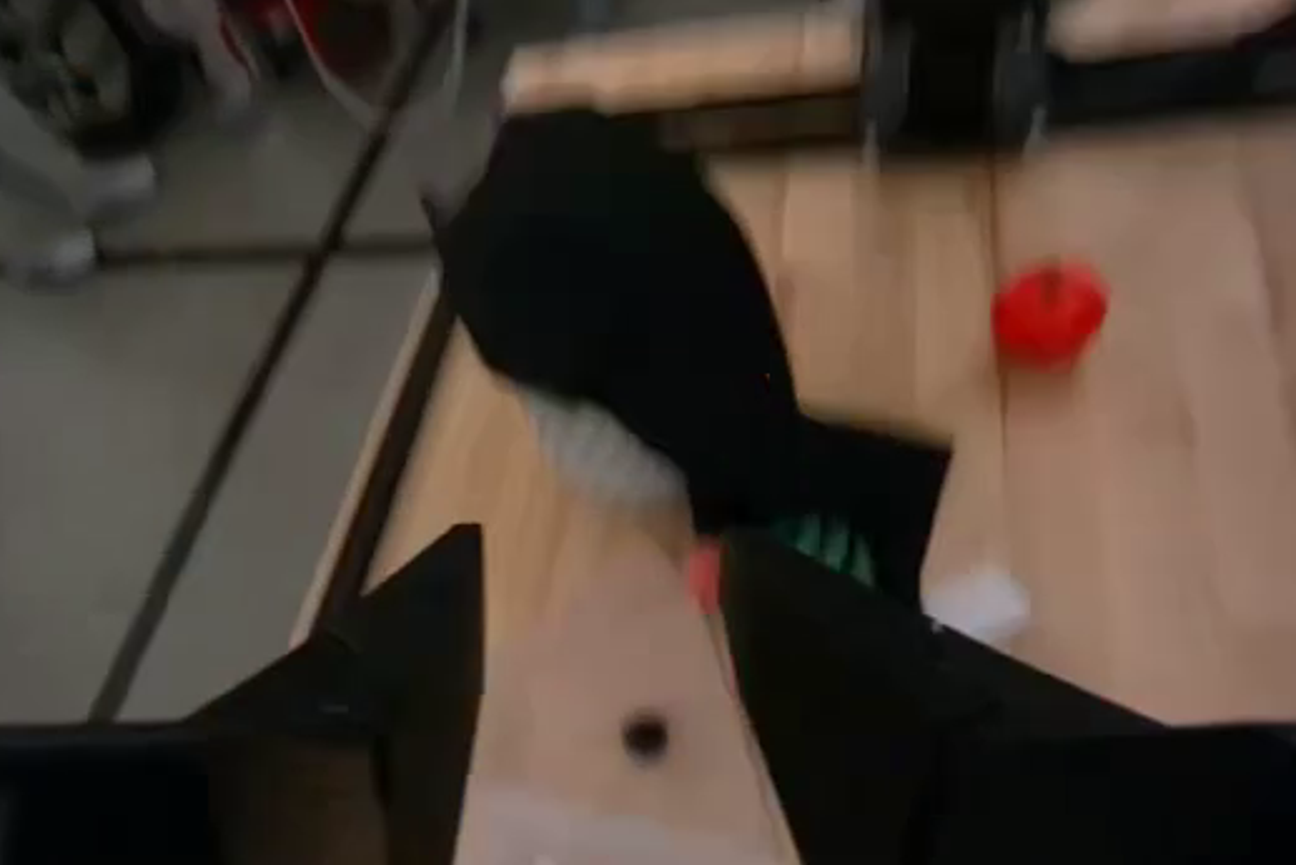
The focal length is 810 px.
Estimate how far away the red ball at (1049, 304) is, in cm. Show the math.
Actual size ≈ 6.7 cm
Endpoints: (1041, 372), (1055, 258)
Size in pixels = √((1055 − 1041)² + (372 − 258)²) = 115 px
Distance = focal length × actual size ÷ size in pixels = 810 × 6.7 ÷ 115 = 47.2 cm
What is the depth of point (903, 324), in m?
0.542
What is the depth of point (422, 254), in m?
2.110
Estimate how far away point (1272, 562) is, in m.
0.400
